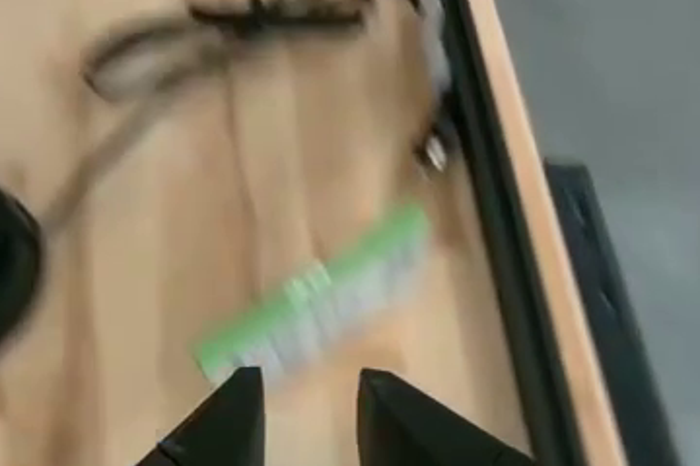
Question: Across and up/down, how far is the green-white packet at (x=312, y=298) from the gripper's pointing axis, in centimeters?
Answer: Go 0.8 cm to the right and 3.8 cm down.

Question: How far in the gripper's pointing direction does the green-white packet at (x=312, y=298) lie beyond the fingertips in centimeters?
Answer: Still 14.9 cm.

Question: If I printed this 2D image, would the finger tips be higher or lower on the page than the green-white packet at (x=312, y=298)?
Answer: In the 2D image, the finger tips appear lower than the green-white packet at (x=312, y=298).

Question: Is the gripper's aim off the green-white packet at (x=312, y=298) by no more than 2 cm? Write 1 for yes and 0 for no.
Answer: 0

